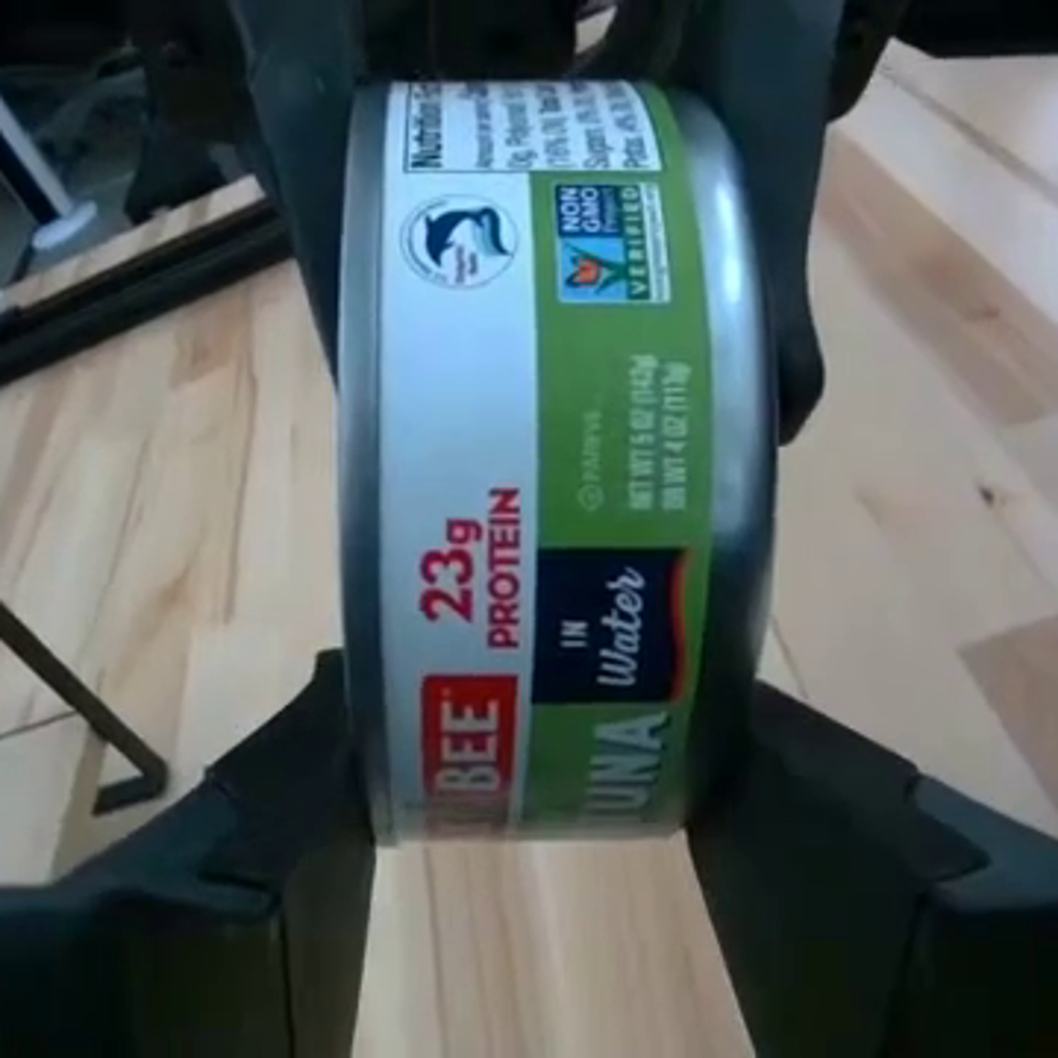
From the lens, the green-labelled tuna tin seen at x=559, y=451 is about seven centimetres away.
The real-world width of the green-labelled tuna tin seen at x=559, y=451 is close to three centimetres.
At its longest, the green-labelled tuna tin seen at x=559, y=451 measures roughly seven centimetres.
